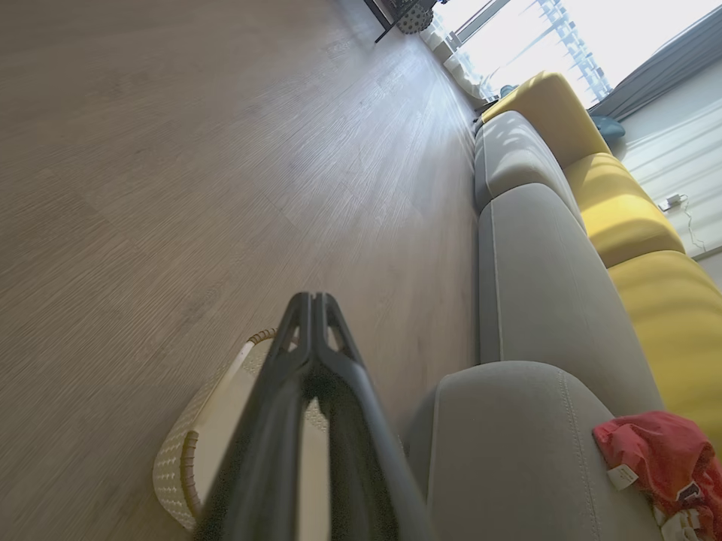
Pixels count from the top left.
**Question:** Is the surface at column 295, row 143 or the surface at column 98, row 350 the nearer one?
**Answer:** surface at column 98, row 350

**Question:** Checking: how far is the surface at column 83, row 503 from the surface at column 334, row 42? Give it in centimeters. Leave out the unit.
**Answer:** 178.3

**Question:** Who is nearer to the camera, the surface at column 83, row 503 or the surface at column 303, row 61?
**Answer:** surface at column 83, row 503

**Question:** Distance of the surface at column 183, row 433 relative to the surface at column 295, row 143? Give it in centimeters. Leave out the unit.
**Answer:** 80.7

